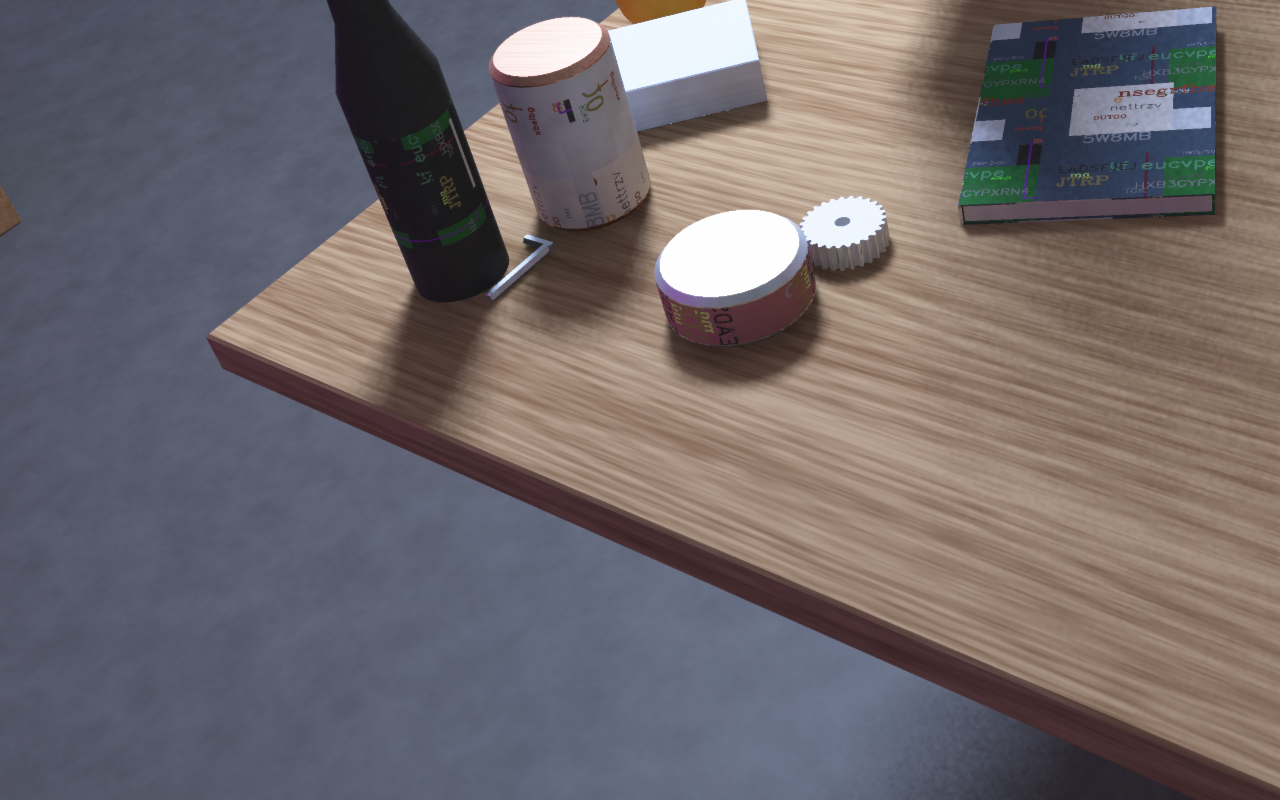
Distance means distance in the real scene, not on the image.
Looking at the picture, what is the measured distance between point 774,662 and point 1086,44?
79.6 cm

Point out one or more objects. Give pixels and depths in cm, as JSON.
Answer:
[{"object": "box", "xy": [689, 64], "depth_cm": 103.7}, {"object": "can", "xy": [735, 278], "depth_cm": 84.4}]

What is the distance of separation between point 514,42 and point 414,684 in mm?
918

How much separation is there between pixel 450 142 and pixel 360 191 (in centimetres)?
164.3

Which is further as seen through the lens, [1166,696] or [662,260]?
[662,260]

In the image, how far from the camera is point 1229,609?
0.65m

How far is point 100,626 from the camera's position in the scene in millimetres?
1876

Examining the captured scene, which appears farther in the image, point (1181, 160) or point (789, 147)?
point (789, 147)

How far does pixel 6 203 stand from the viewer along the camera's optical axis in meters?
2.66

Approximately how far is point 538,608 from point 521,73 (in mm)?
914

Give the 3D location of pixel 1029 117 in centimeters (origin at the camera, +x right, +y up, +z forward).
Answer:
(22.8, 16.5, 92.9)

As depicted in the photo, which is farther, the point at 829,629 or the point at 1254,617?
the point at 829,629

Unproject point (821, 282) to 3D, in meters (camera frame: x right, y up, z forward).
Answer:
(0.101, 0.065, 0.882)

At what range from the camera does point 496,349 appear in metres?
0.91

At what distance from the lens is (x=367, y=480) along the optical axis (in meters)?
1.96

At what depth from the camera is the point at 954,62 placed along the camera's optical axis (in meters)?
1.02

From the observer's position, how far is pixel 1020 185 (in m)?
0.88

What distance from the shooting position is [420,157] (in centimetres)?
89.0
